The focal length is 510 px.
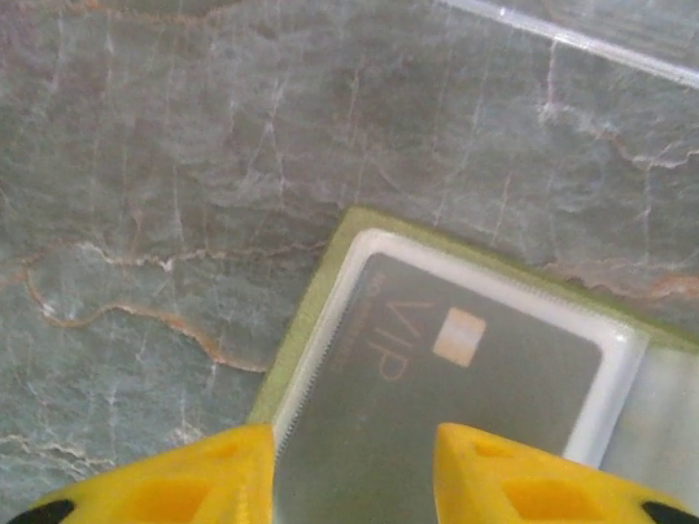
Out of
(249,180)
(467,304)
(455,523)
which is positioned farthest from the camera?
(249,180)

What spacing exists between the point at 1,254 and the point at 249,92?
3.59 inches

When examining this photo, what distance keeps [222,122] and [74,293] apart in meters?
0.065

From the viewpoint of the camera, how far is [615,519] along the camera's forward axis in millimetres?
60

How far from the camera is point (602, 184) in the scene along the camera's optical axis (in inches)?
4.69

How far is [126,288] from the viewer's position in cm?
14.3

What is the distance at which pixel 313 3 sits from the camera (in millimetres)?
146

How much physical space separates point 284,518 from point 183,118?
11.2 cm

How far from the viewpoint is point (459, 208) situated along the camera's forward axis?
0.126 meters

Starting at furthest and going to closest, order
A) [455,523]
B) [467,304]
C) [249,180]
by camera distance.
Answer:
[249,180] > [467,304] > [455,523]

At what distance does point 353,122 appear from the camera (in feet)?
0.448

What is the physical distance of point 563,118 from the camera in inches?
4.88

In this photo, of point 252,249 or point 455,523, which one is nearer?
point 455,523

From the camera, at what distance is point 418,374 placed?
12.0 centimetres

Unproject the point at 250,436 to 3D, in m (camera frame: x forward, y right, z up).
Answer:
(0.083, -0.016, -0.029)

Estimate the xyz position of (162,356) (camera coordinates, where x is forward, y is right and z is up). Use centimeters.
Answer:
(13.7, -5.0, -2.5)

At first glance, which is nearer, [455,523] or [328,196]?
[455,523]

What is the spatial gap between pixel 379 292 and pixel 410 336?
0.043ft

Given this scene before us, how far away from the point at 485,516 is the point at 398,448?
0.186ft

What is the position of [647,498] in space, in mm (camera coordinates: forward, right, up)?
(65, 38, -30)

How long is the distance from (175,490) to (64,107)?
0.137 metres

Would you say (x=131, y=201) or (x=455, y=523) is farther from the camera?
(x=131, y=201)

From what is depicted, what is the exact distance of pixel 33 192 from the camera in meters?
0.157
